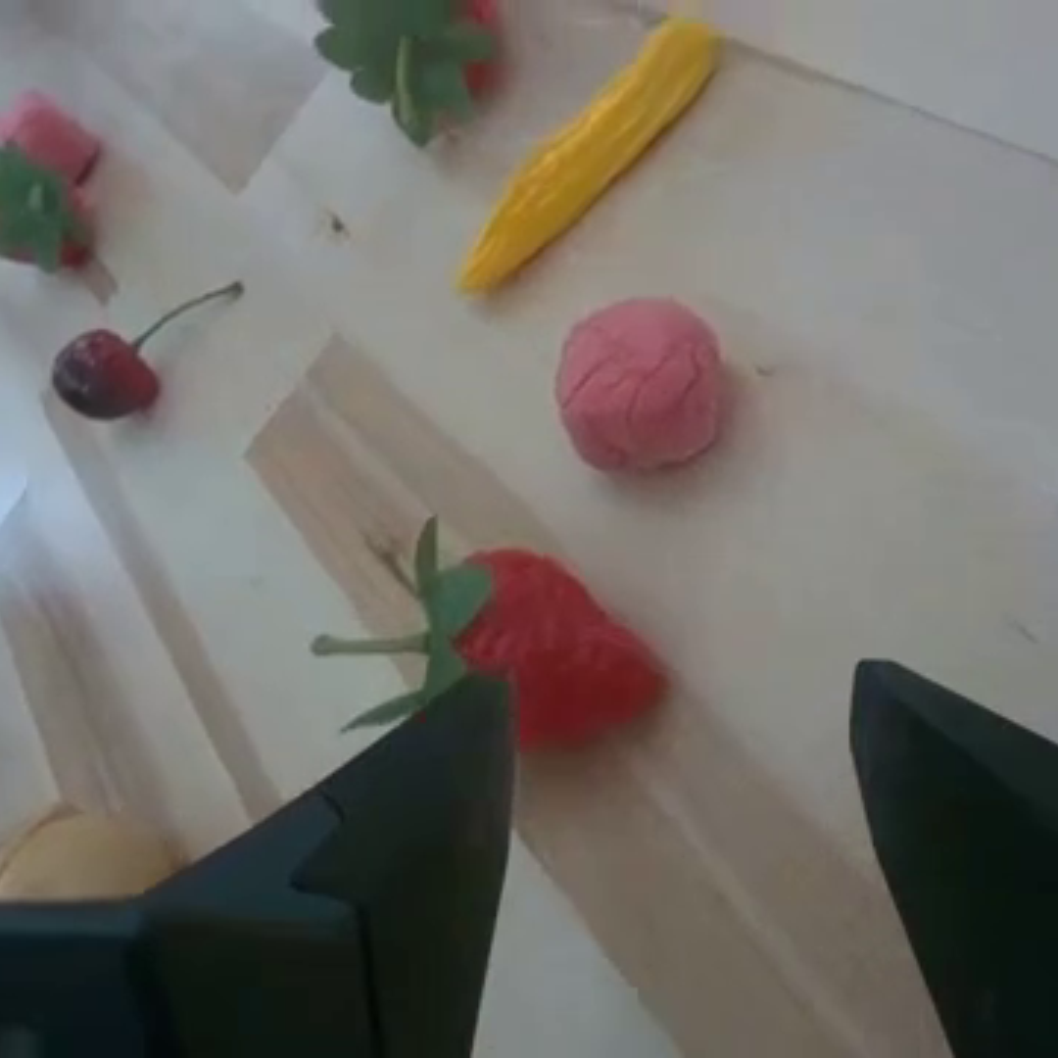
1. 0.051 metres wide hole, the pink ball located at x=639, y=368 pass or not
yes
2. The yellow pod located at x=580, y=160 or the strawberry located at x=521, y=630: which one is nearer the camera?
The strawberry.
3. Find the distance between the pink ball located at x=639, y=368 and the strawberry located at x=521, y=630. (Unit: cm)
I get 4 centimetres.
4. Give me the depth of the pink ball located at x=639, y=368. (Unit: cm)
Looks like 15 centimetres.
